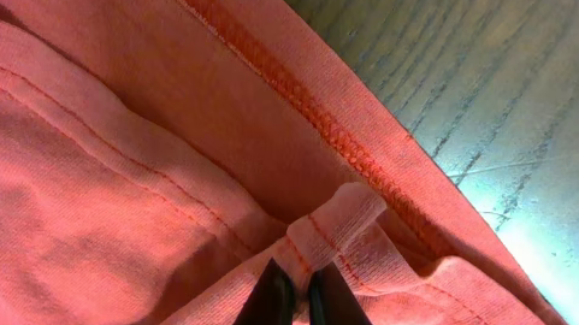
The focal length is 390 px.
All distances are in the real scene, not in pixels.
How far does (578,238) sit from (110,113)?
5.47 inches

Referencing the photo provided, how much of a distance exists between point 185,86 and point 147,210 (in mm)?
38

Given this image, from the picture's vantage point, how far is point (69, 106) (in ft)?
0.345

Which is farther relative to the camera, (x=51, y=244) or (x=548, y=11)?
(x=51, y=244)

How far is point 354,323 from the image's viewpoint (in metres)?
0.063

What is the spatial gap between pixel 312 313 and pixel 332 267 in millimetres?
12

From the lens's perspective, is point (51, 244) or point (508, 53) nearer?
point (508, 53)

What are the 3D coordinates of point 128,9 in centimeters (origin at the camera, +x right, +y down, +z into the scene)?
(-4.1, -3.9, 9.8)

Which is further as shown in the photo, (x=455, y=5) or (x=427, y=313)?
(x=427, y=313)

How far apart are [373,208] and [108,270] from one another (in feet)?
0.268

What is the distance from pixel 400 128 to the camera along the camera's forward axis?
103 millimetres

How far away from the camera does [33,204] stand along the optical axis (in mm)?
115

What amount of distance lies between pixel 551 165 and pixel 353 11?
70mm

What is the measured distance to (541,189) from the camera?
110mm

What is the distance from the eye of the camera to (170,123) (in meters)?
0.107

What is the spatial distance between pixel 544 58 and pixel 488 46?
1.5cm

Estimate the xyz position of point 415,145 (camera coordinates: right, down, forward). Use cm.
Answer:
(3.4, -0.5, 10.4)

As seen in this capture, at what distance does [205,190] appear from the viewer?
0.356 feet

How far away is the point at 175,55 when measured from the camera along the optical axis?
10.1cm

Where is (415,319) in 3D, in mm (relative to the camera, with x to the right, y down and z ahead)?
(37, 46, 116)

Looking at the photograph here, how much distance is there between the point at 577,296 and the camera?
0.398ft
